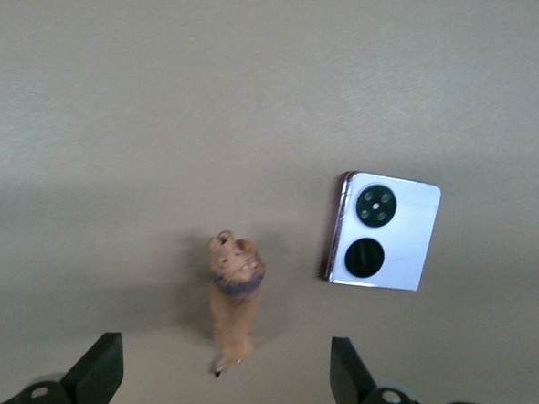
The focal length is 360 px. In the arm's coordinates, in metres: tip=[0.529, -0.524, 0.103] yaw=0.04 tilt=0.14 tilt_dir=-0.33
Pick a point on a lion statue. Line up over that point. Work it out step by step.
Lion statue: at (235, 303)
Going straight down, the gripper lands at: (221, 311)
Error right in the picture ≈ 0.007 m
Error up in the picture ≈ 0.009 m
Picture right, in the arm's axes = (cos(yaw), sin(yaw)) = (cos(0.04), sin(0.04)) = (0.999, 0.040)
Picture up, in the arm's axes = (-sin(yaw), cos(yaw)) = (-0.040, 0.999)
Move = error right × picture right + error up × picture up = 0.007 × (0.999, 0.040) + 0.009 × (-0.040, 0.999) = (0.007, 0.009) m
Goal = tip + move = (0.529, -0.524) + (0.007, 0.009) = (0.536, -0.515) m
Length of the move = √(0.007² + 0.009²) = 0.011 m
Lined up already (within 0.02 m)? 0.011 < 0.02, so yes
